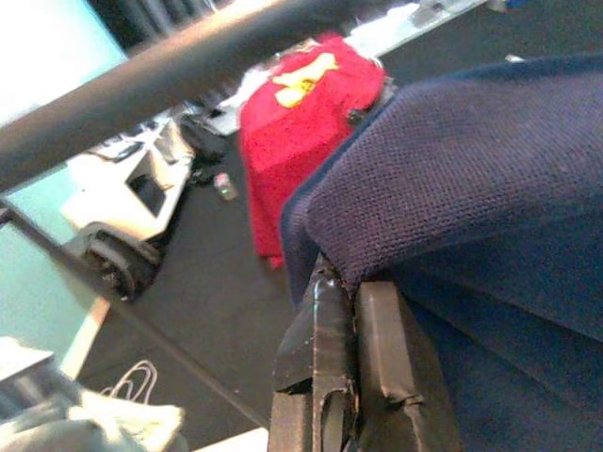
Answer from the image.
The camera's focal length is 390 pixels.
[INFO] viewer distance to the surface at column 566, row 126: 8 centimetres.
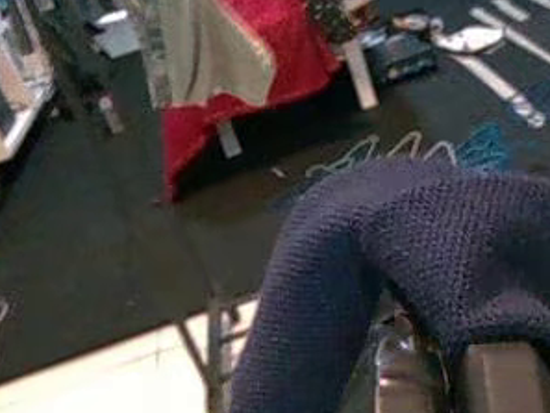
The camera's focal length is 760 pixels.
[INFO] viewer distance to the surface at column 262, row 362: 11 centimetres.
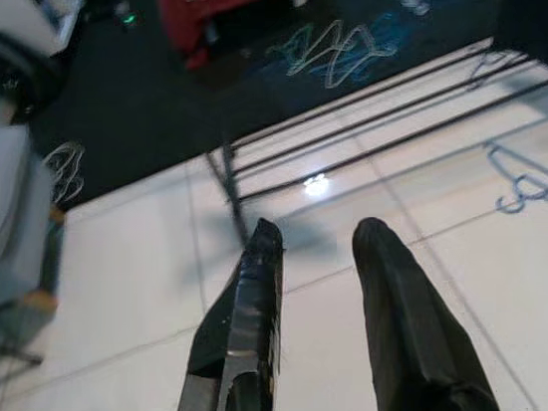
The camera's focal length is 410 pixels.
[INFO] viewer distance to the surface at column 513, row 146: 98 centimetres.
